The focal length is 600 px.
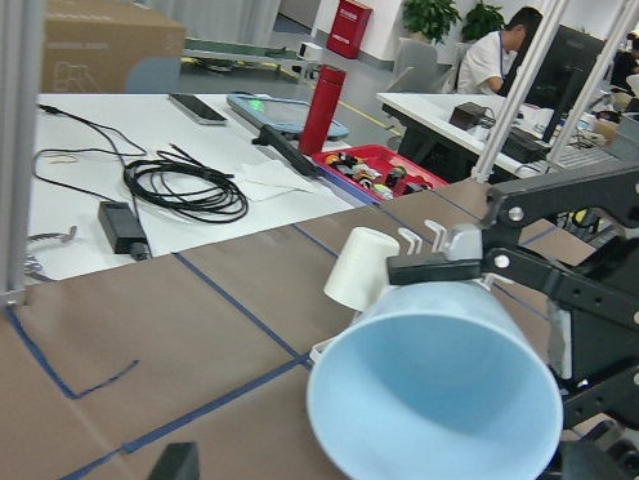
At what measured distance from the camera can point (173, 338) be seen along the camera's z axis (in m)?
0.67

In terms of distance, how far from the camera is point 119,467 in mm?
510

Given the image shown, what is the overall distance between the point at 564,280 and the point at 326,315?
0.58 meters

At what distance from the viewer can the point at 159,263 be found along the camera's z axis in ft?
2.54

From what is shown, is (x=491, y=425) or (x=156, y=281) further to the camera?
(x=156, y=281)

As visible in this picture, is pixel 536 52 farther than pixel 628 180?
Yes

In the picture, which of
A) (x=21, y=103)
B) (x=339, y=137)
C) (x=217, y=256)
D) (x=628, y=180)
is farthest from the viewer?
(x=339, y=137)

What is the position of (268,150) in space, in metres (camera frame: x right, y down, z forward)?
(-0.122, -0.215, 1.431)

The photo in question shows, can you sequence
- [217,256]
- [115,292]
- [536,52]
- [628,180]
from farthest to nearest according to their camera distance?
[536,52], [217,256], [115,292], [628,180]

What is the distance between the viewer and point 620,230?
0.766 feet

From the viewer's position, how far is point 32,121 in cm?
53.7

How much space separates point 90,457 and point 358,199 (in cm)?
90.3

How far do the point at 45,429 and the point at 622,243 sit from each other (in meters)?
0.48

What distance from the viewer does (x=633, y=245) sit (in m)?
0.23

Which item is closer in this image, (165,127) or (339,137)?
(165,127)

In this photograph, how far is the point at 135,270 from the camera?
748mm

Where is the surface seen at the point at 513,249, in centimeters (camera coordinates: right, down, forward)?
(7.6, 0.4, 23.1)

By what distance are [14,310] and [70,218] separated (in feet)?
1.10

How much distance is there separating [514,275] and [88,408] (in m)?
0.45

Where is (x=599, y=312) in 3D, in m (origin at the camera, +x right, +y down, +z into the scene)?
(0.109, 0.028, 0.228)

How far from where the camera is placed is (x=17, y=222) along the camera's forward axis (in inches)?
22.74

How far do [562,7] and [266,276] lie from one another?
0.87m

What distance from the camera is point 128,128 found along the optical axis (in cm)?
128.3
